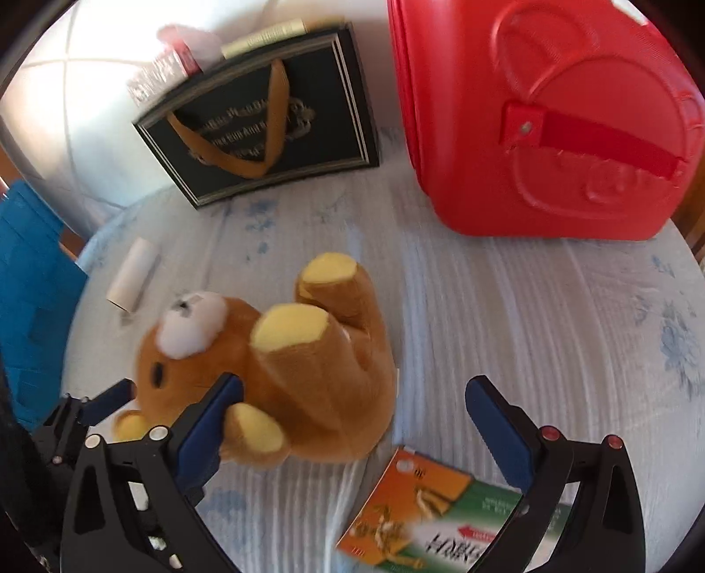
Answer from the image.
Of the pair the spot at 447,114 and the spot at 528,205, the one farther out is the spot at 528,205.
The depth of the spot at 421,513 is 108 mm.
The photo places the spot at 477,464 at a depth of 128 mm.
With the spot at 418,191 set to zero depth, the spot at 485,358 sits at -87 mm.
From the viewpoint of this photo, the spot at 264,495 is 141 mm away.
